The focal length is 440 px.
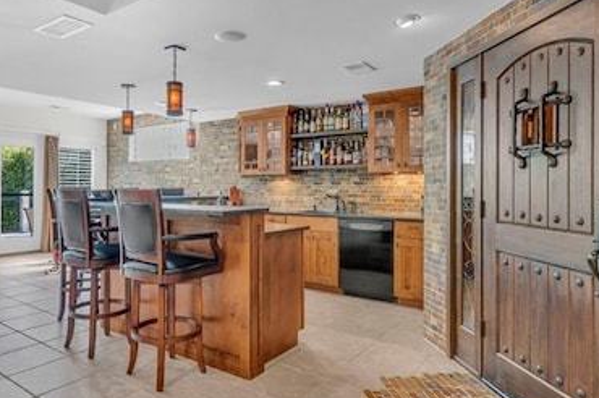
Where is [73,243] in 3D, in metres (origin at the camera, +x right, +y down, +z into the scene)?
(-1.83, 0.36, 3.34)

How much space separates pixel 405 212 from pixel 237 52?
3.19m

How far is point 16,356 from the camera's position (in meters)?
3.15

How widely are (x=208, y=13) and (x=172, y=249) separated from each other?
177 centimetres

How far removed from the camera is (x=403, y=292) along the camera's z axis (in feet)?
16.9

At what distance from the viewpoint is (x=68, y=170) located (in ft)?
27.2

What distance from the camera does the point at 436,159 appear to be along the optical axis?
152 inches

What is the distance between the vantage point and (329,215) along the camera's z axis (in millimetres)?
5710

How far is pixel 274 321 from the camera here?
10.9 feet

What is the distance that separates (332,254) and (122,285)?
8.95 ft

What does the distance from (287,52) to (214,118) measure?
3.80 m

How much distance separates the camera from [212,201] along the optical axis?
6.94 metres

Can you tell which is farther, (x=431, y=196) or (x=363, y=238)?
(x=363, y=238)

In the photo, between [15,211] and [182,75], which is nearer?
[182,75]

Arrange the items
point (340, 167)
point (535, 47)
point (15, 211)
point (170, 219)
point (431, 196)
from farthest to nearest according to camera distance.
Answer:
point (15, 211), point (340, 167), point (431, 196), point (170, 219), point (535, 47)

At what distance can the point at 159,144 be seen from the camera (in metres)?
8.18

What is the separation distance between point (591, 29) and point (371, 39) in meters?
1.60

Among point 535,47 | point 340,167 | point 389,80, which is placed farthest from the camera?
point 340,167

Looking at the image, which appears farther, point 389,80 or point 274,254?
point 389,80

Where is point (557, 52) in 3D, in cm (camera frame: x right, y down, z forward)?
(136, -79, 248)

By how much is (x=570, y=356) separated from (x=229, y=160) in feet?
18.8

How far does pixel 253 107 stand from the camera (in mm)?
6428

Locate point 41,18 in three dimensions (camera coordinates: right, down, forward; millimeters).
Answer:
(-1790, -1249, 2819)
